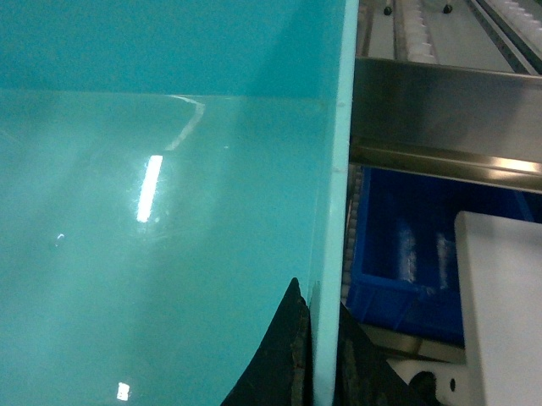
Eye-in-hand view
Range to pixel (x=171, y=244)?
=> Roughly 187 millimetres from the viewpoint.
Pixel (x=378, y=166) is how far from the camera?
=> 294 millimetres.
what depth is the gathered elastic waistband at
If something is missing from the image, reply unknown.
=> unknown
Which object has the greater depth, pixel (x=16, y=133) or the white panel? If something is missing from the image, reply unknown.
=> My answer is the white panel.
